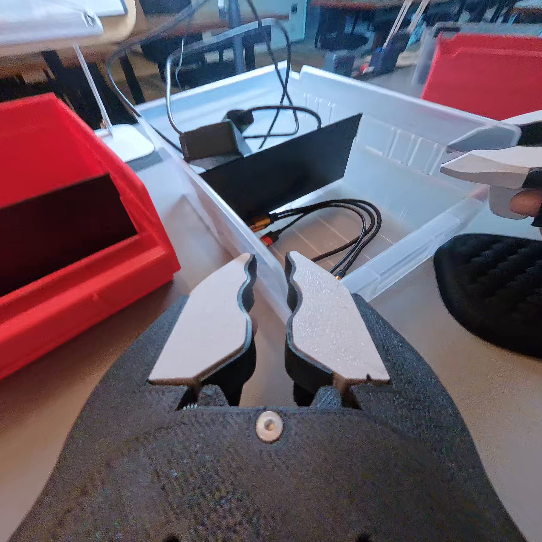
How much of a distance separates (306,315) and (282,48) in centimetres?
631.5

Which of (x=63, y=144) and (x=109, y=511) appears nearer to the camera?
(x=109, y=511)

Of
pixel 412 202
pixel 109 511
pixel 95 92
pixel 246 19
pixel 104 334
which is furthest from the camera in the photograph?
pixel 246 19

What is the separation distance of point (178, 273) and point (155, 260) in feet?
0.179

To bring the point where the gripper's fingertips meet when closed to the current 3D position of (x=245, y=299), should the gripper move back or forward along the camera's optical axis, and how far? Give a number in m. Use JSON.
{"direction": "back", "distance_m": 0.044}

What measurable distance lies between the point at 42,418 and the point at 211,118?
1.105 feet

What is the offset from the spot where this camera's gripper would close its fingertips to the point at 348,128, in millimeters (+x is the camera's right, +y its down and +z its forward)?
(77, -132, 81)

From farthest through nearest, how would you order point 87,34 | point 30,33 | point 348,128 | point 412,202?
1. point 87,34
2. point 30,33
3. point 412,202
4. point 348,128

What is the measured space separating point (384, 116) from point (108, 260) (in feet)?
1.082

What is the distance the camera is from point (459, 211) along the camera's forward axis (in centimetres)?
17.7

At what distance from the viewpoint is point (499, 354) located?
181mm

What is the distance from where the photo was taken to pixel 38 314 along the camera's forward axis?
0.153 metres

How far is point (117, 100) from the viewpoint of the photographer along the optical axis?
1.630 metres

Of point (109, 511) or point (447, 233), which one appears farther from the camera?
point (447, 233)

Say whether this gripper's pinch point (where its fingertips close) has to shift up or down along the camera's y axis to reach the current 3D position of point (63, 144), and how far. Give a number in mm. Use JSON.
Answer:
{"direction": "up", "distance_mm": 165}

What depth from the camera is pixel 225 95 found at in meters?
0.289

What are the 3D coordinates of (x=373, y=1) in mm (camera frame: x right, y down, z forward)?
(985, -2600, 2194)

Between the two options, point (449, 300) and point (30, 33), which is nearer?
point (449, 300)

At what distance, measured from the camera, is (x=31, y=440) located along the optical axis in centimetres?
15.3

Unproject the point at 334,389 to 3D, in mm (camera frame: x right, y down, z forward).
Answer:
(17, 32, 60)

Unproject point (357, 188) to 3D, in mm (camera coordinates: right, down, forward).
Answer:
(114, -108, 299)

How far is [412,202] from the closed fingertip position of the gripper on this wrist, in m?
0.198

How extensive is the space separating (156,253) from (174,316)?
12.6 centimetres

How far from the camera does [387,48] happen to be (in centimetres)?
64.6

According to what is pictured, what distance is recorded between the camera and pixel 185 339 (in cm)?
7.4

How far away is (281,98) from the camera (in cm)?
30.6
